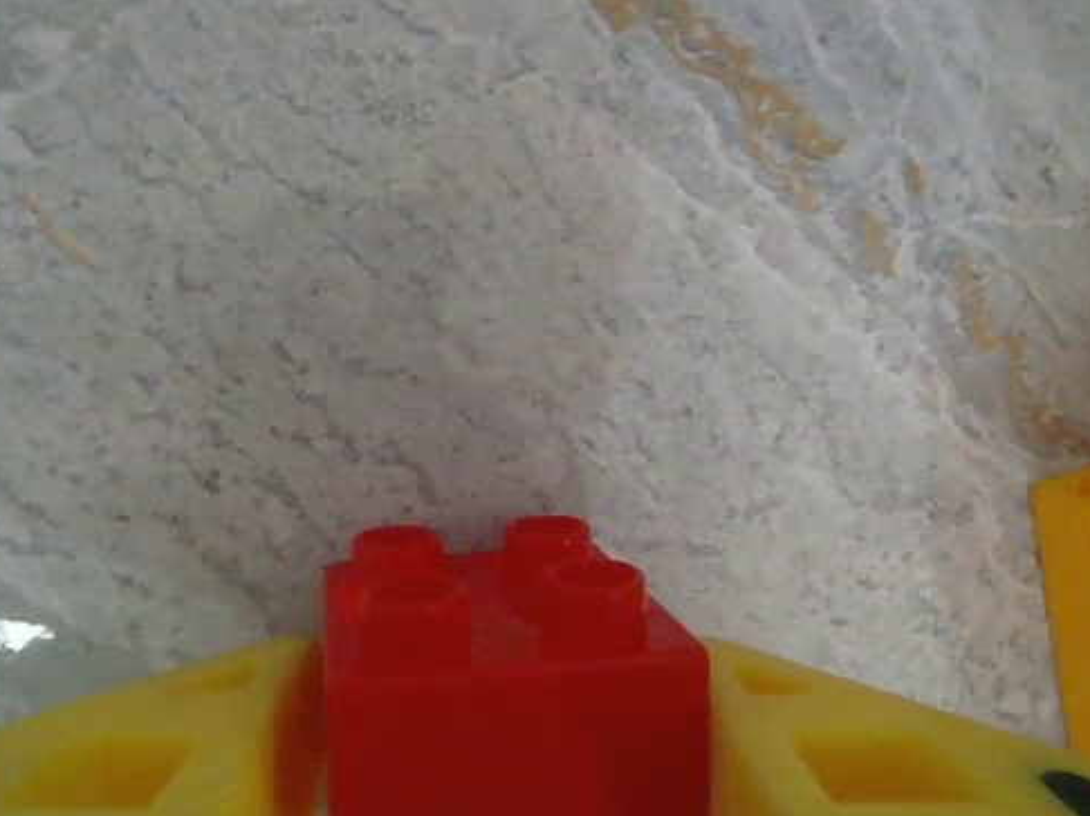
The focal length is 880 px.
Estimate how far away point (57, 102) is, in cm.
8.9
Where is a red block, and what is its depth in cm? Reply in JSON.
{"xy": [519, 702], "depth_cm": 7.1}
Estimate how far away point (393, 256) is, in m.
0.097
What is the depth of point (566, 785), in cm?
7.2
